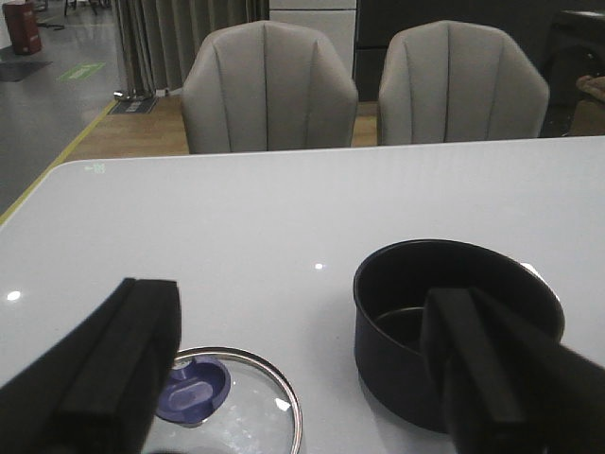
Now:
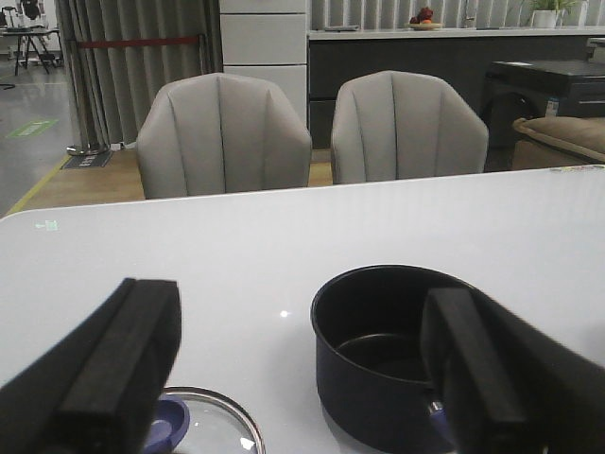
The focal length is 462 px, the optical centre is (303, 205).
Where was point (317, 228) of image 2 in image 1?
[360, 191]
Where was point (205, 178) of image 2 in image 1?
[248, 131]
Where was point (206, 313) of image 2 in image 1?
[247, 273]
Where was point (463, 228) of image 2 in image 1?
[515, 198]
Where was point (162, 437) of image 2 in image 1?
[203, 398]
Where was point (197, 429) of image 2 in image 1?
[237, 389]
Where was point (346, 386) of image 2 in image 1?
[385, 362]
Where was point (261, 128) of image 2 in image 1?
[306, 81]
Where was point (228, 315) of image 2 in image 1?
[268, 277]
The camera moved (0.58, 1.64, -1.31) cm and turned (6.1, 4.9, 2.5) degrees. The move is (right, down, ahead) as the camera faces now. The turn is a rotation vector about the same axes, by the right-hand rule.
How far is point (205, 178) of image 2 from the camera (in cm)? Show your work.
Match in image 1: (248, 131)
Lens distortion: small
Corrected for the turn = (248, 131) rotated by (-6.1, -4.9, -2.5) degrees = (206, 183)
Shift in y = 183 − 178 = 5 px, too small to triangulate
Depth by eye ≈ 136.4 cm
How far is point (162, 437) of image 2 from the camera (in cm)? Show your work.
Match in image 1: (203, 398)
Lens distortion: small
Corrected for the turn = (203, 398) rotated by (-6.1, -4.9, -2.5) degrees = (164, 469)
Shift in y = 469 − 437 = 32 px
Pixels from centre = 469 − 205 = 264 px
Depth = (focal length × move down − pixels from centre × move ahead) / shift = (462 × 1.64 − 264 × (-1.31)) / 32 = (757.68 − (-345.84)) / 32 = 1103.52 / 32 = 34.5 cm
